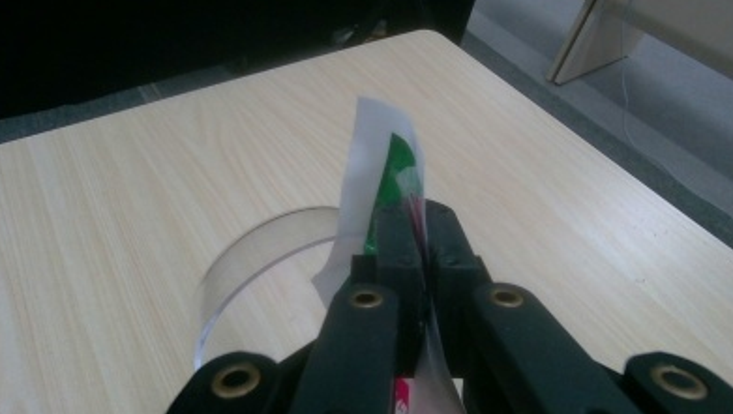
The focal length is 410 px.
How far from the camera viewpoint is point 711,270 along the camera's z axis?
358 mm

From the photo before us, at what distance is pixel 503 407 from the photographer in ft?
0.19

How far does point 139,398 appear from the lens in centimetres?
25.1

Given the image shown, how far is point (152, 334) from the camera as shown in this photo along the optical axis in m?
0.28

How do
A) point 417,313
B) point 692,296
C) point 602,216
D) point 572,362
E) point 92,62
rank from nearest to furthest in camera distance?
point 572,362, point 417,313, point 692,296, point 602,216, point 92,62

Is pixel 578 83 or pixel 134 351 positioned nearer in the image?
pixel 134 351

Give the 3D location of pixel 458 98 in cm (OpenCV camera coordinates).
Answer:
(10.8, -12.7, 47.4)

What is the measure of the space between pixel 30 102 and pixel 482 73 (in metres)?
0.78

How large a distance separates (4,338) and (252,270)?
0.26 m

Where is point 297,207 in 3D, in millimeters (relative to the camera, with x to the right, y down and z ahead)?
(-60, 0, 354)

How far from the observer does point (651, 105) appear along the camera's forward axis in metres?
1.67

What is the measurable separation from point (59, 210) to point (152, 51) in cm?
56.9

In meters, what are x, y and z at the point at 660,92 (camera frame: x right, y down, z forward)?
(1.284, -0.499, 1.741)

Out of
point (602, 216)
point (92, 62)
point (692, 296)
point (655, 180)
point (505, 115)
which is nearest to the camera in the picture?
point (692, 296)

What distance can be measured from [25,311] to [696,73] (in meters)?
2.50

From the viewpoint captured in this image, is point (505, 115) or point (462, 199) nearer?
point (462, 199)

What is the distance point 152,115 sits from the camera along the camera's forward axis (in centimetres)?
40.5

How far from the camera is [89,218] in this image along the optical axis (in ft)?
1.07

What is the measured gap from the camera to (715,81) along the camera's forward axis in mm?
1851

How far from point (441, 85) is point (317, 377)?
47.4 cm

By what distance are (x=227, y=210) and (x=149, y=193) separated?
7.0 cm

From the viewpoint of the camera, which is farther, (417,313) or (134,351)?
(134,351)

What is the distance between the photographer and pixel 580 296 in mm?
327
